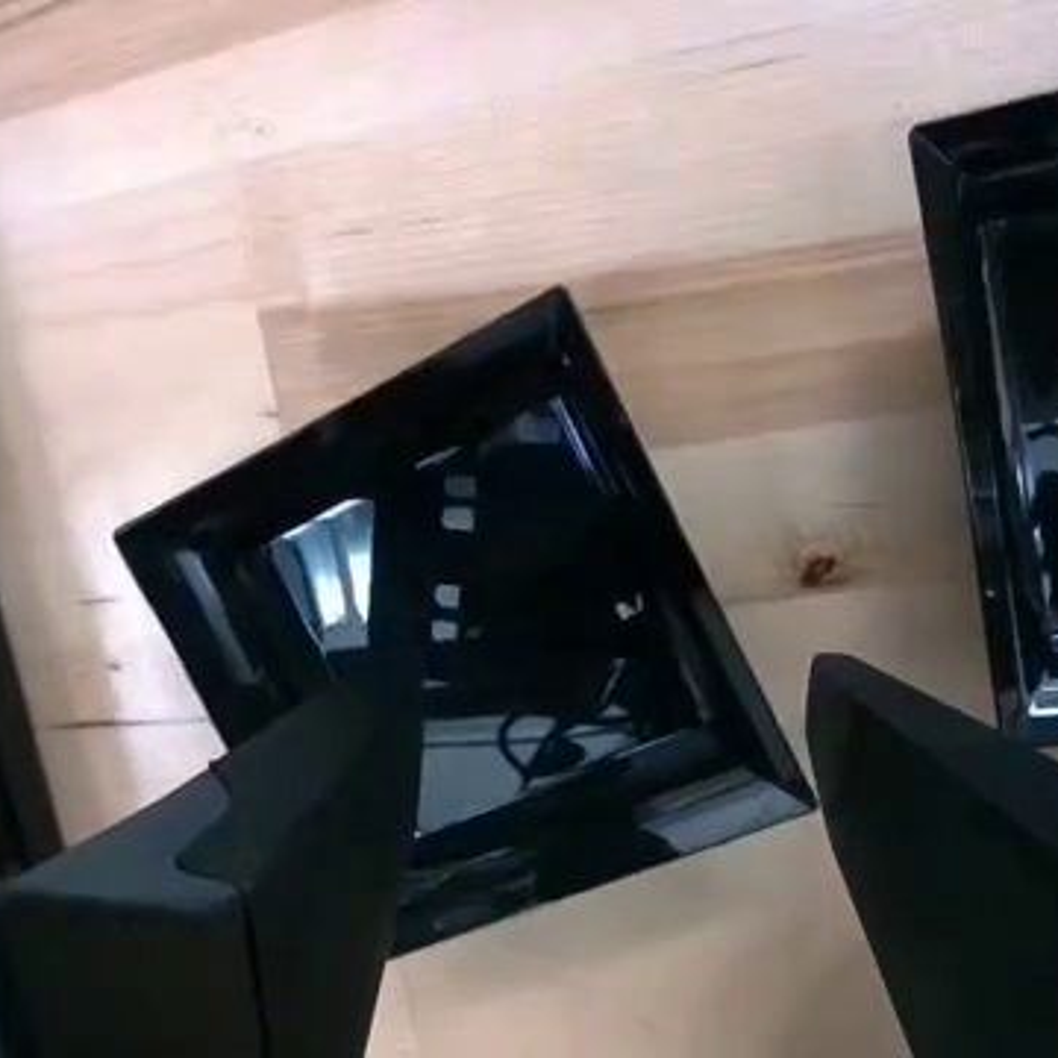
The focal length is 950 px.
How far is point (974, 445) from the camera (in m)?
0.09
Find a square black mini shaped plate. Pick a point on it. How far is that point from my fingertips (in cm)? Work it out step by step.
Where the fingertips would meet: pixel (631, 703), depth ≈ 11.0 cm
Square black mini shaped plate: pixel (436, 556), depth ≈ 11.4 cm
Ahead = object depth - fingertip depth = 11.4 - 11.0 = 0.4 cm
Right of the fingertips ≈ -2.3 cm
Down from the fingertips ≈ -1.7 cm
Straight-line distance = sqrt(ahead^2 + right^2 + down^2) = sqrt(0.4^2 + (-2.3)^2 + (-1.7)^2) = 2.9 cm
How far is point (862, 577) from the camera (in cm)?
10.6
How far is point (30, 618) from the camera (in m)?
0.13
